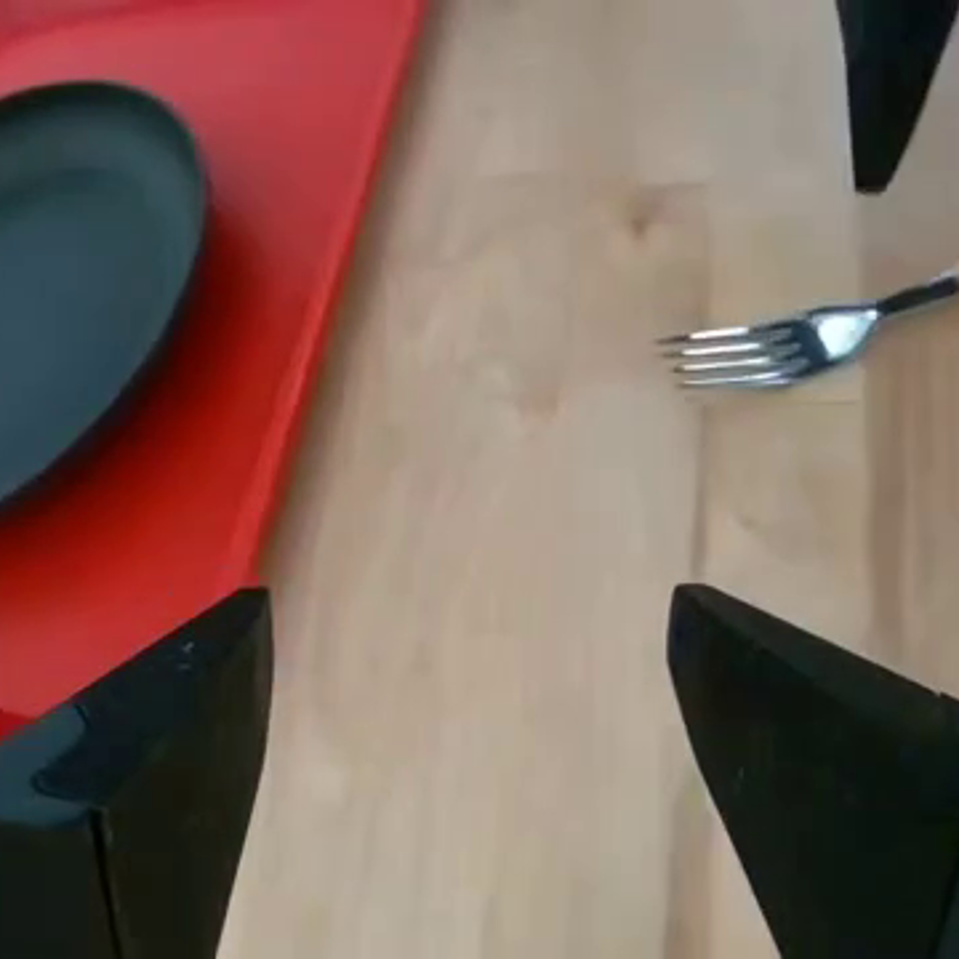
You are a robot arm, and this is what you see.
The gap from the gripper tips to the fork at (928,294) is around 0.233 m.
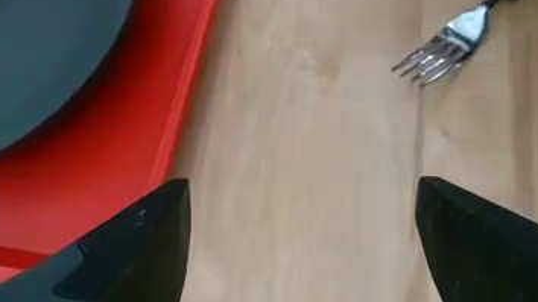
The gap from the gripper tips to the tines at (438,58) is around 0.203 m.
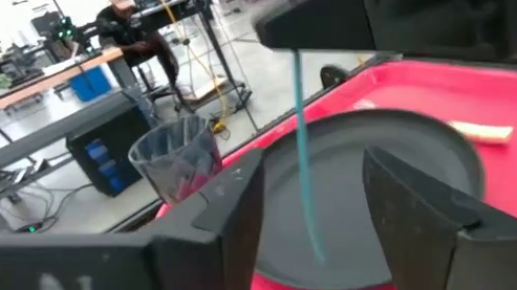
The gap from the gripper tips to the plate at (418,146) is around 0.289 m.
